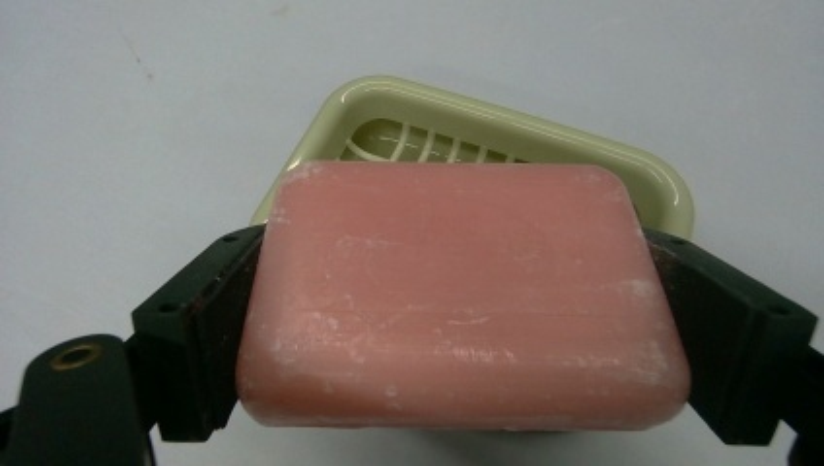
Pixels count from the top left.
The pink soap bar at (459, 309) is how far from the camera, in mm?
About 70 mm.
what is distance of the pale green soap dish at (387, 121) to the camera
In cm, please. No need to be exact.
About 15 cm.
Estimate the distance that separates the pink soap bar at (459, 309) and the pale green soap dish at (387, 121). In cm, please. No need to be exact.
About 10 cm.
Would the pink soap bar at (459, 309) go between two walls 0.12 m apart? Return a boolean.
True
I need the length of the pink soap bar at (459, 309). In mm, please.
About 71 mm.
